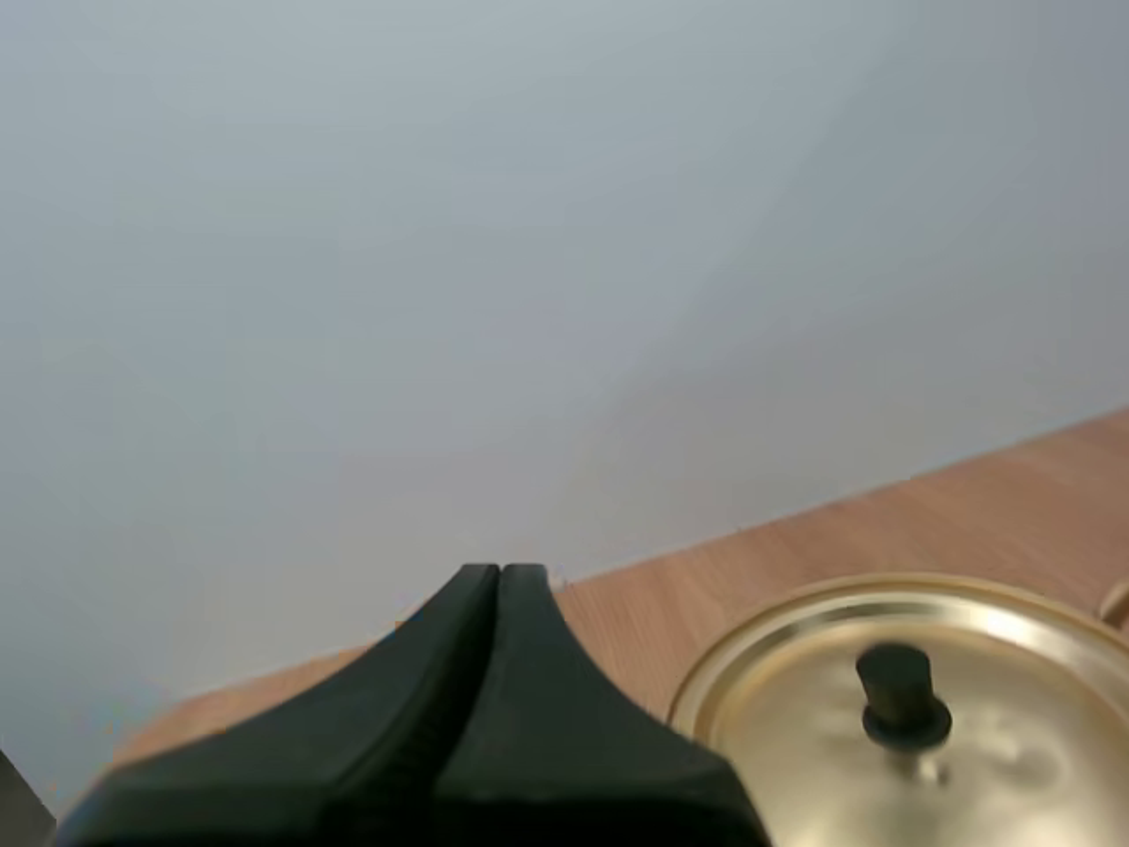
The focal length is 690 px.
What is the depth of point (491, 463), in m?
0.487
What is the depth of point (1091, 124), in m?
0.457
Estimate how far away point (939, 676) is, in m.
0.242
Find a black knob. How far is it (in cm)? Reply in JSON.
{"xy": [907, 719], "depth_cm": 21.4}
